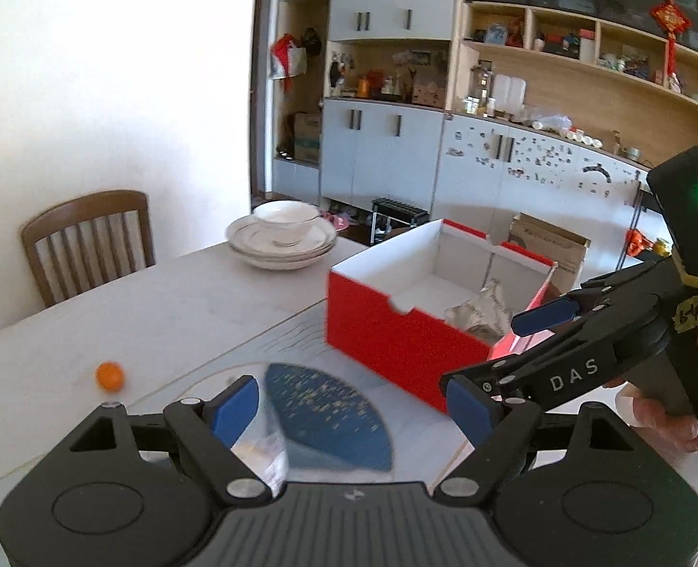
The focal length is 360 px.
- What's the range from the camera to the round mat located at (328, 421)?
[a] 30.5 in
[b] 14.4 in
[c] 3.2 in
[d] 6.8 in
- [b] 14.4 in
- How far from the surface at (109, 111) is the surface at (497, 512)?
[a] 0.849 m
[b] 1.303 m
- [b] 1.303 m
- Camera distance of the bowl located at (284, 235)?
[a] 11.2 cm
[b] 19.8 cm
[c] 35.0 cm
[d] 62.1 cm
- [d] 62.1 cm
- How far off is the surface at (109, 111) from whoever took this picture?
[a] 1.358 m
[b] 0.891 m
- [b] 0.891 m
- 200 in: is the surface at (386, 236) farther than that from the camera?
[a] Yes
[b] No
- [b] No
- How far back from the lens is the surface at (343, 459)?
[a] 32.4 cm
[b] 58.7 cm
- [a] 32.4 cm
